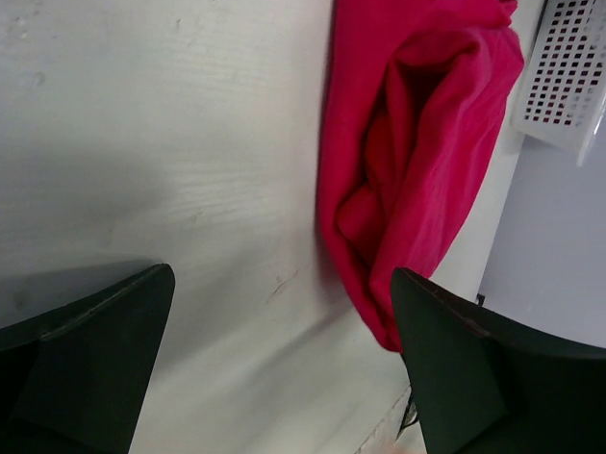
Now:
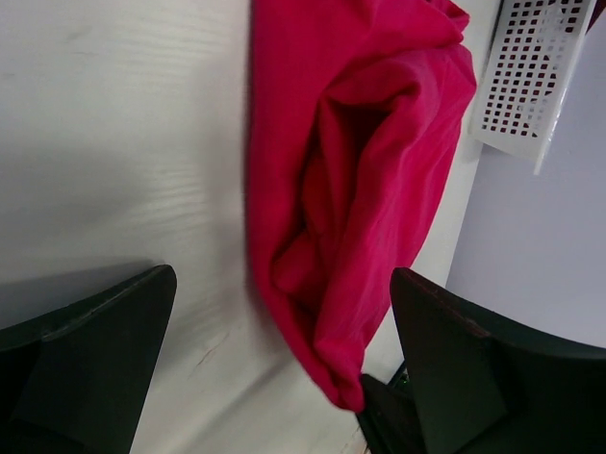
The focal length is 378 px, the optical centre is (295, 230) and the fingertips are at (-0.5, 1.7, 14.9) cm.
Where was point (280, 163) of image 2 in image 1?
[350, 121]
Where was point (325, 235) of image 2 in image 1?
[386, 183]
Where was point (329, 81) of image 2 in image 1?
[397, 47]
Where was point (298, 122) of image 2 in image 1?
[368, 85]
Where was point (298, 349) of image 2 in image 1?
[353, 293]
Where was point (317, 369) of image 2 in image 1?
[369, 311]
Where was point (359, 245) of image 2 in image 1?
[417, 190]
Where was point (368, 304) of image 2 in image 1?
[419, 253]
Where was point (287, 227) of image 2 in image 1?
[351, 179]
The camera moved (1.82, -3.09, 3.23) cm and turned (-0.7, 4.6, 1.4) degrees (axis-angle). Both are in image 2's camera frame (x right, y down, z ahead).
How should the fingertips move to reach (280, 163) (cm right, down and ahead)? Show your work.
Match in image 1: (350, 121)
Lens distortion: small
Without the rotation = (350, 121) rotated by (0.7, -4.6, -1.4) degrees = (317, 116)
Parallax in y = 116 - 163 = -47 px
Pixels from centre = 116 - 230 = -114 px
Depth = (focal length * move down - pixels from centre * move ahead) / parallax = (378 * (-3.09) - (-114) * 3.23) / (-47) = (-1168.02 - (-368.22)) / (-47) = -799.8 / (-47) = 17.0 cm
Right of the camera = (x - centre x) * depth / focal length = (280 - 295) * 17.0 / 378 = -0.7 cm
Down from the camera = (y - centre y) * depth / focal length = (163 - 230) * 17.0 / 378 = -3.0 cm
Offset = (right, down, depth) - fingertips = (-0.7, -3.0, 17.0) - (-0.5, 1.7, 14.9) = (-0.2, -4.7, 2.1) cm
Between the fingers? no
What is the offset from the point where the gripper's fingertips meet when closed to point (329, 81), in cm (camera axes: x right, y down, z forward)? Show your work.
Match in image 1: (397, 47)
Lens distortion: small
Without the rotation = (397, 47) rotated by (0.7, -4.6, -1.4) degrees = (361, 43)
Parallax in y = 43 - 81 = -38 px
Pixels from centre = 43 - 230 = -187 px
Depth = (focal length * move down - pixels from centre * move ahead) / parallax = (378 * (-3.09) - (-187) * 3.23) / (-38) = (-1168.02 - (-604.01)) / (-38) = -564.01 / (-38) = 14.8 cm
Right of the camera = (x - centre x) * depth / focal length = (329 - 295) * 14.8 / 378 = 1.3 cm
Down from the camera = (y - centre y) * depth / focal length = (81 - 230) * 14.8 / 378 = -5.8 cm
Offset = (right, down, depth) - fingertips = (1.3, -5.8, 14.8) - (-0.5, 1.7, 14.9) = (1.8, -7.5, -0.1) cm
Between the fingers? no
